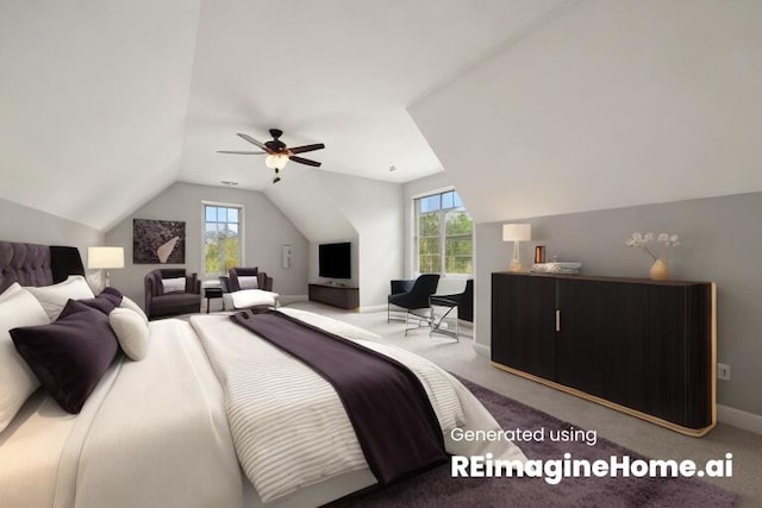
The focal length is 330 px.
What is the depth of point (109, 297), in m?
2.734
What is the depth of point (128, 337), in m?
1.929
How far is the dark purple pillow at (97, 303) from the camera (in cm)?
218.7
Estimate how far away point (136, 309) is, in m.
2.748
